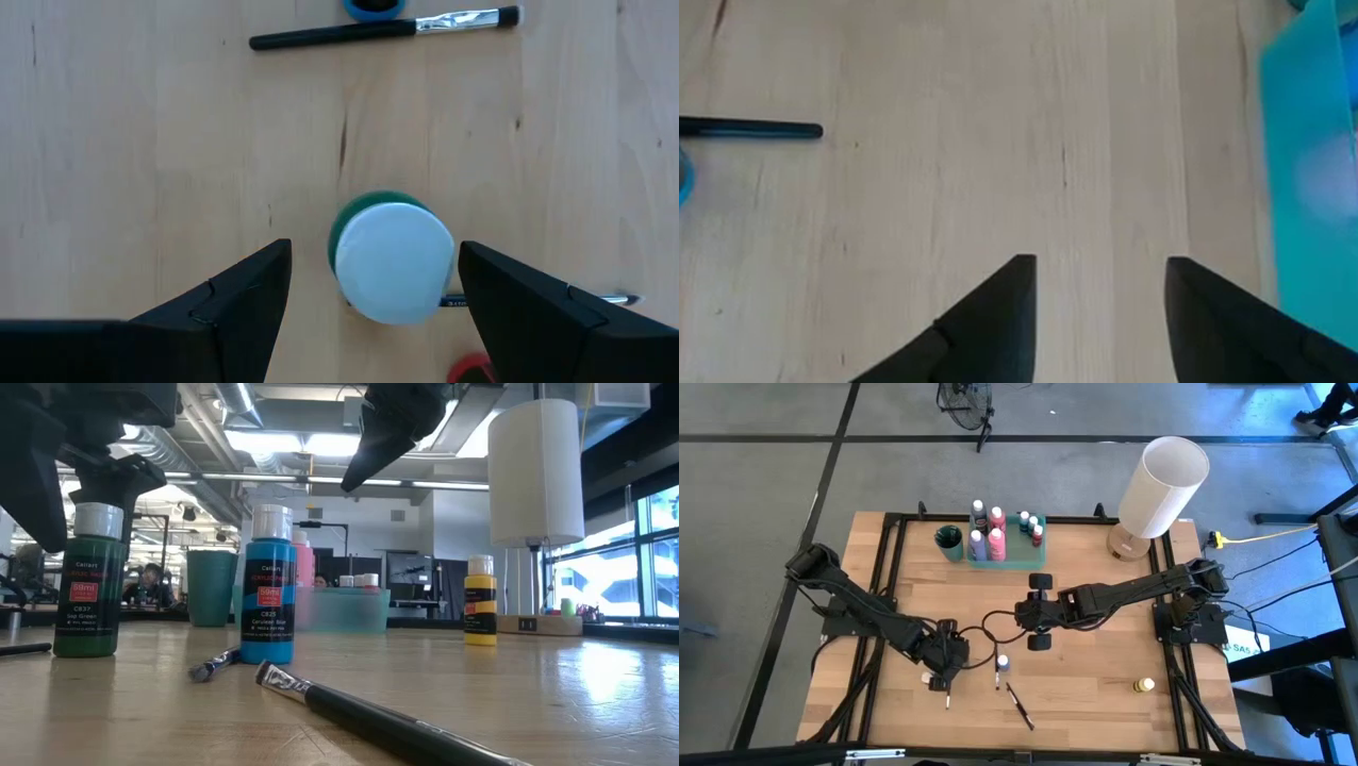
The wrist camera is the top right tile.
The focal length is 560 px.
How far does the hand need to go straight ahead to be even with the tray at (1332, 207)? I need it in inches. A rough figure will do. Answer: 7 in
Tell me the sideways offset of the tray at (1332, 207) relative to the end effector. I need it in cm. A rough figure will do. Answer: Right: 13 cm
